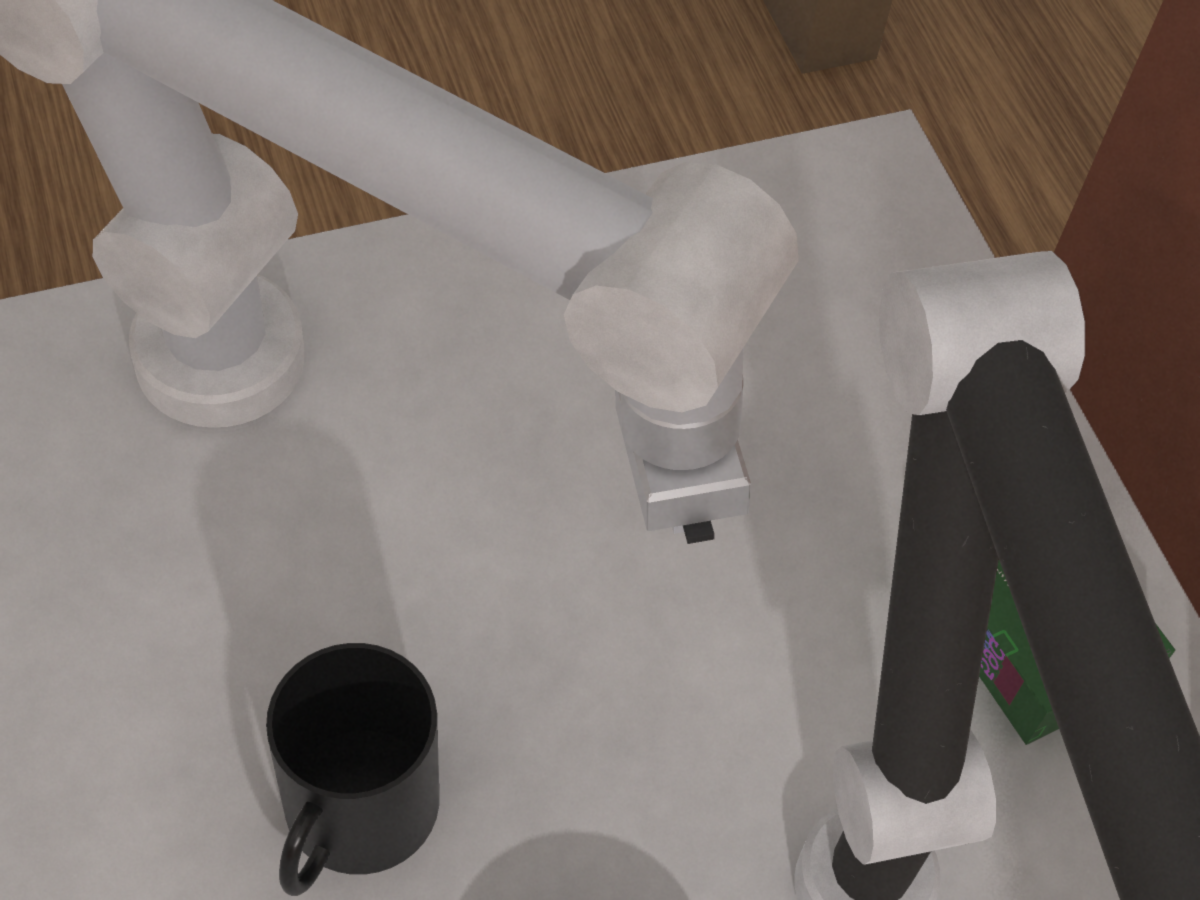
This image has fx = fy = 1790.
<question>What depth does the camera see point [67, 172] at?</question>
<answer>2.309 meters.</answer>
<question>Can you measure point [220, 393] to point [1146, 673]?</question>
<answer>0.677 meters.</answer>
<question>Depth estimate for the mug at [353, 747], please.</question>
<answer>1.049 meters.</answer>
